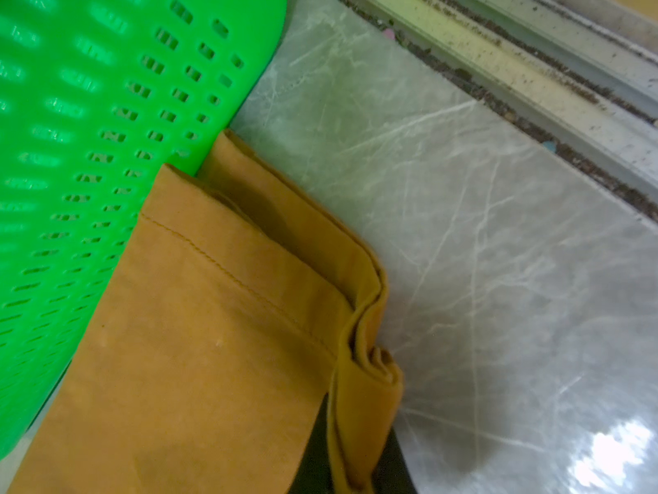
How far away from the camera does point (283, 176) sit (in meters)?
0.11

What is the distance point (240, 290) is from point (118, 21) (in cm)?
7.9

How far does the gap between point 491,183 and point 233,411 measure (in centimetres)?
12.1

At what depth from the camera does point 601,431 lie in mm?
75

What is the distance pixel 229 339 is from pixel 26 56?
0.297ft

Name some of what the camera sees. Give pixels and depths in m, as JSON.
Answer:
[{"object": "green slotted basket", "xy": [29, 171], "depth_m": 0.084}, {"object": "pants", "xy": [199, 341], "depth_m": 0.116}]

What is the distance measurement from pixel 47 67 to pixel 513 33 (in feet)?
0.44

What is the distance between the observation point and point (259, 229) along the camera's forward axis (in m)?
0.11

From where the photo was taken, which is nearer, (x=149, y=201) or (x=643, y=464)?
(x=643, y=464)

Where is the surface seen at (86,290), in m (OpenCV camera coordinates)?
(-0.107, 0.018, 0.129)

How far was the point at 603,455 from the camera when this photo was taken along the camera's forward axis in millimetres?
74

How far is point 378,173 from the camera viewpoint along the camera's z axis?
0.334ft

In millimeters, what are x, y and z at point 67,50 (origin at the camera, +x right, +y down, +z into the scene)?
(-64, -45, 72)

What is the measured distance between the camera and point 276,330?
3.94 inches

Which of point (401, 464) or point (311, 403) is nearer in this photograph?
point (401, 464)

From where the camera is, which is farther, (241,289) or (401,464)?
(241,289)

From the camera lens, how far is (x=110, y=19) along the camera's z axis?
0.07 meters

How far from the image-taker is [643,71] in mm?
77
